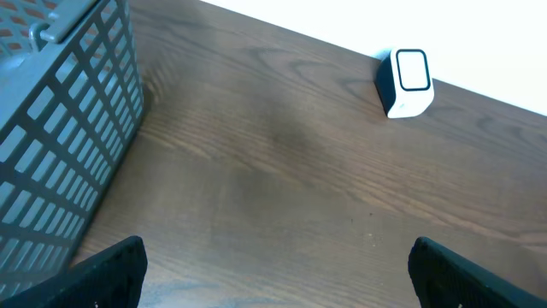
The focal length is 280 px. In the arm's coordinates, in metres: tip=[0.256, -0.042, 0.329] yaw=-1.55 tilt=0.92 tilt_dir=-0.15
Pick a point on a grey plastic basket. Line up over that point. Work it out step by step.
Grey plastic basket: pixel (71, 89)
Where the gripper would land: (223, 276)
Offset right in the picture ≈ -0.151 m
Offset up in the picture ≈ 0.140 m
Picture right, in the arm's axes = (cos(yaw), sin(yaw)) = (cos(-1.55), sin(-1.55)) = (0.021, -1.000)
Picture up, in the arm's axes = (-sin(yaw), cos(yaw)) = (1.000, 0.021)
Move = offset right · picture right + offset up · picture up = -0.151 · (0.021, -1.000) + 0.140 · (1.000, 0.021) = (0.137, 0.154) m
Goal = tip + move = (0.256, -0.042) + (0.137, 0.154) = (0.393, 0.112) m
Length of the move = √(0.137² + 0.154²) = 0.206 m
Lined up before the move (within 0.02 m)? 0.206 ≥ 0.02, so no
